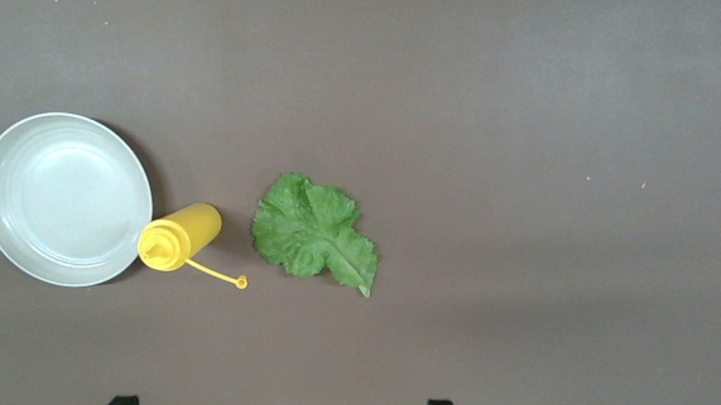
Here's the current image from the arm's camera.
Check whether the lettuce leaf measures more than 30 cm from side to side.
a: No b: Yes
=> a
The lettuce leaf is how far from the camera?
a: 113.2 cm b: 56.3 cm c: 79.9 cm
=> b
